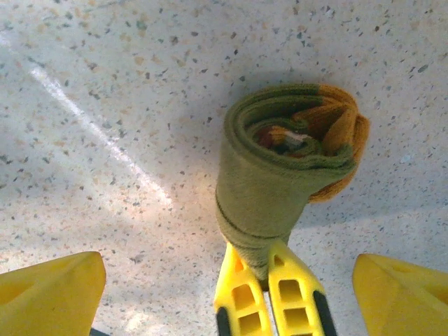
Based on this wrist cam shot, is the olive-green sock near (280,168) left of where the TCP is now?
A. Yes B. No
B
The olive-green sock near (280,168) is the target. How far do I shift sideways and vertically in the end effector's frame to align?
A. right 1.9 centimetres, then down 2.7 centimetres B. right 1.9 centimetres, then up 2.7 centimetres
B
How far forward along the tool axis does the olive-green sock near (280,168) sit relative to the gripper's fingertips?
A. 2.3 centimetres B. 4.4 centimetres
A
